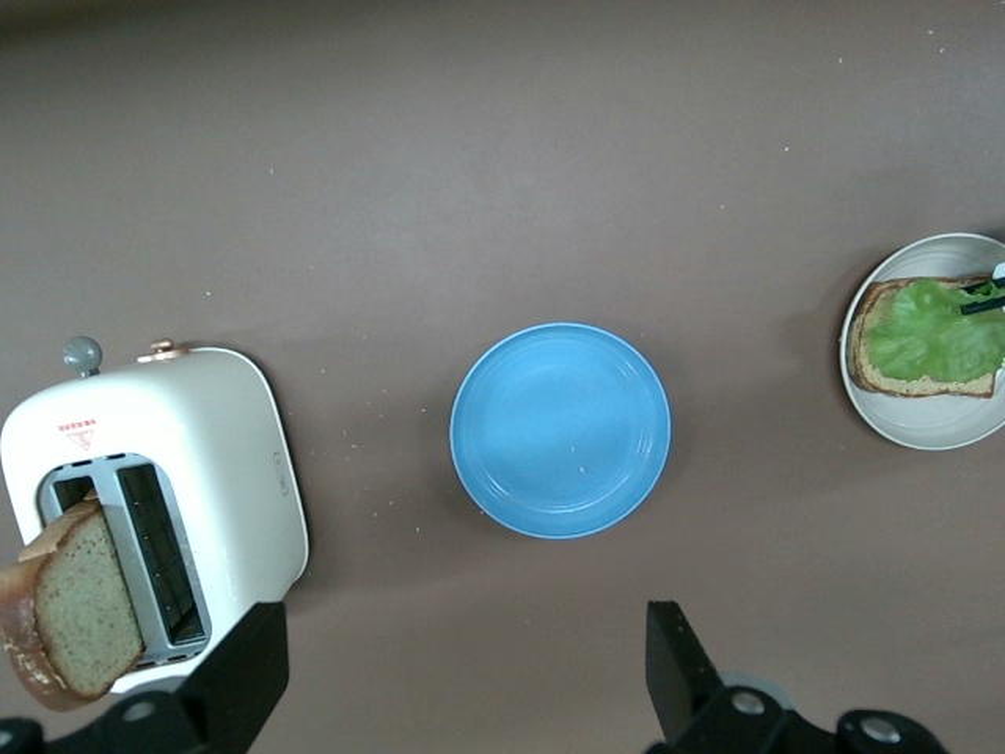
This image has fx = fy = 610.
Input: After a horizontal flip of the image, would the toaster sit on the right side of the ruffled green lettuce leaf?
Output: yes
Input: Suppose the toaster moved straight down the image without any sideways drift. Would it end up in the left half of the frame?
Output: yes
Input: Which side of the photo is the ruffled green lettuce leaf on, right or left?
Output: right
